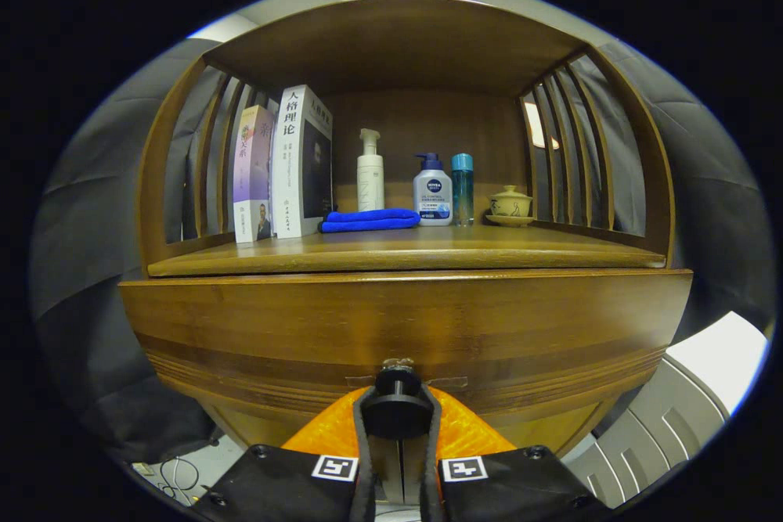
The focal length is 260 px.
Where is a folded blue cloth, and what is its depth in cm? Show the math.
Location: (370, 220)
Opposite edges: (323, 222), (420, 217)
Size in pixels = sqrt((420 - 323)^2 + (222 - 217)^2) = 97 px
True size: about 13.3 cm
Distance = focal length * true size / size in pixels = 260 * 13.3 / 97 = 35.6 cm
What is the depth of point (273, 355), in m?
0.165
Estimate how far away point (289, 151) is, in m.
0.262
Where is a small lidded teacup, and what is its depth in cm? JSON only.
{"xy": [510, 204], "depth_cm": 37.6}
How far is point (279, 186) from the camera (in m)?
0.280
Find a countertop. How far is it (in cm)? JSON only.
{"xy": [406, 255], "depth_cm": 15.4}
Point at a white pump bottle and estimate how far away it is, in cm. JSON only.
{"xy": [369, 173], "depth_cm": 36.0}
